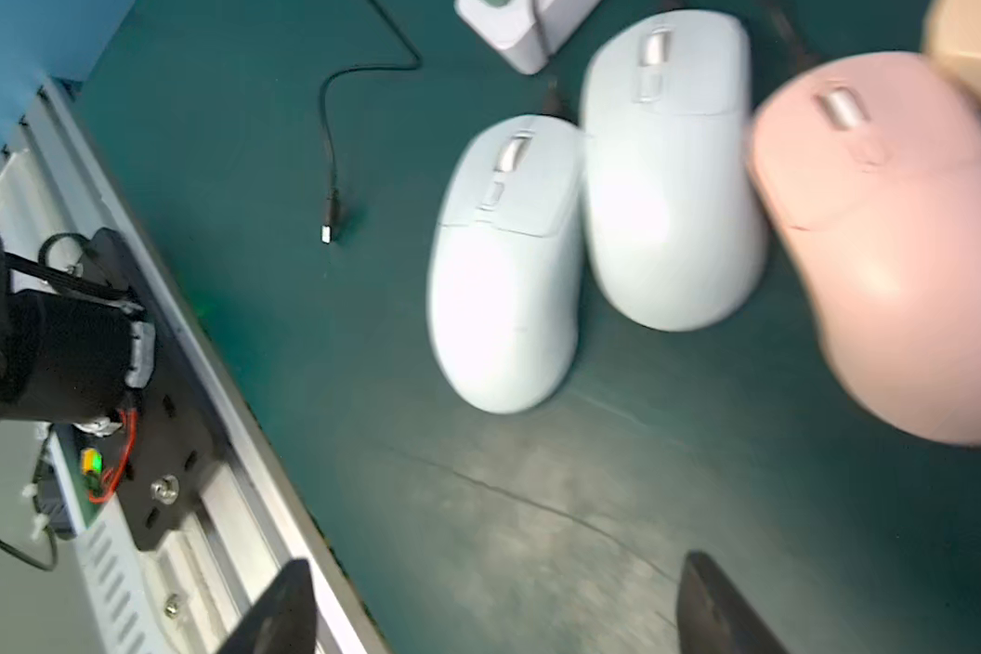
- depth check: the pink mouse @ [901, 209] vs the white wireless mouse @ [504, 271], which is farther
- the white wireless mouse
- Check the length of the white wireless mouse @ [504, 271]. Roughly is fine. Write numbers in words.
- four inches
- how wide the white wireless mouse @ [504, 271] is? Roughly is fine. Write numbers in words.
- two inches
